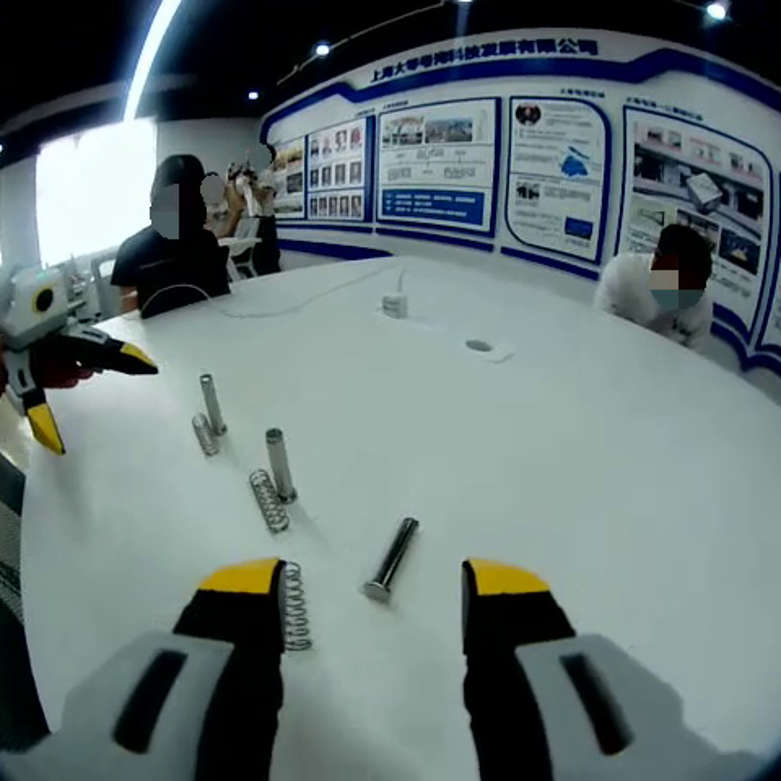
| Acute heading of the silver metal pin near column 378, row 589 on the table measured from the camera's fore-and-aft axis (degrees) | 22 |
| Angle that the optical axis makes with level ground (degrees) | 31 |
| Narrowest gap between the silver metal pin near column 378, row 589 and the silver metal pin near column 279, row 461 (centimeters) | 7.8 |
